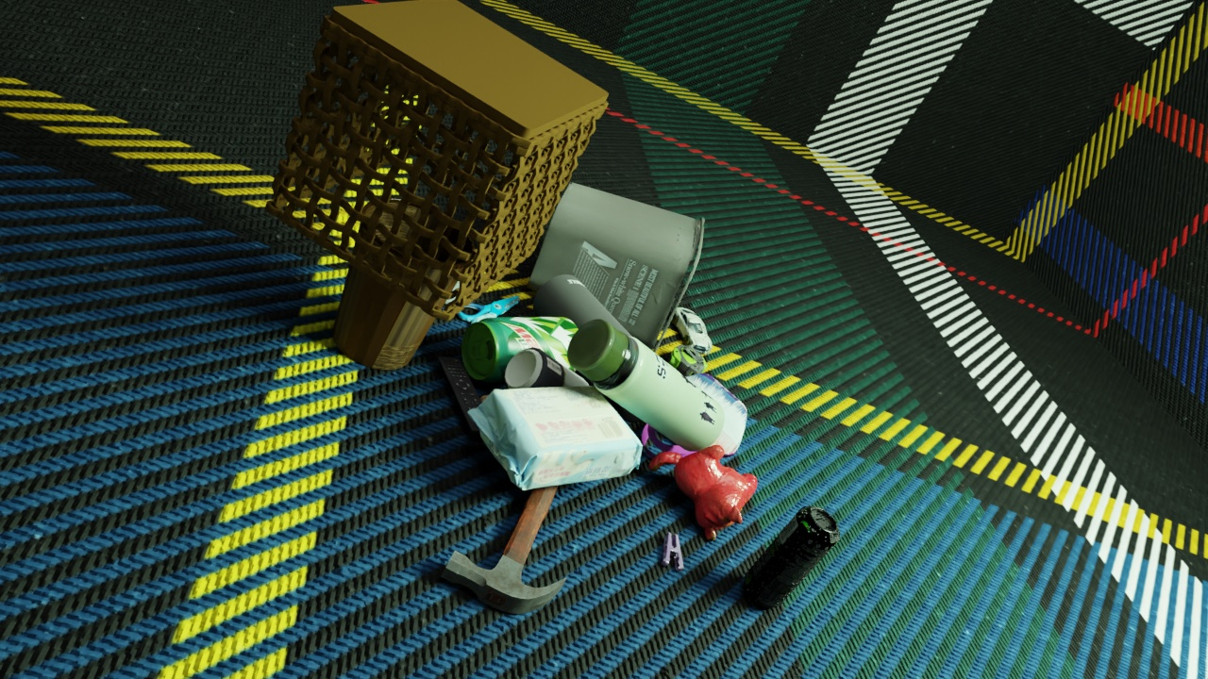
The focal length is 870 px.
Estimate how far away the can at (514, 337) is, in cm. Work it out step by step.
Opposite edges: (461, 349), (567, 349)
True size: about 13.8 cm
Apparent size = 567 - 461 = 106 px
Distance = focal length * true size / apparent size = 870 * 13.8 / 106 = 113.3 cm
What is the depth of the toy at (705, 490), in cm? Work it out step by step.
Opposite edges: (664, 451), (726, 527)
True size: about 12.1 cm
Apparent size = sqrt((726 - 664)^2 + (527 - 451)^2) = 98 px
Distance = focal length * true size / apparent size = 870 * 12.1 / 98 = 107.4 cm
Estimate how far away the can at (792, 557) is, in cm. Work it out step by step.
Opposite edges: (830, 514), (749, 602)
True size: about 13.6 cm
Apparent size = sqrt((830 - 749)^2 + (602 - 514)^2) = 120 px
Distance = focal length * true size / apparent size = 870 * 13.6 / 120 = 98.6 cm
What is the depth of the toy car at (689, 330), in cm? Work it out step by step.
Opposite edges: (677, 307), (706, 354)
True size: about 9.4 cm
Apparent size = sqrt((706 - 677)^2 + (354 - 307)^2) = 55 px
Distance = focal length * true size / apparent size = 870 * 9.4 / 55 = 148.7 cm
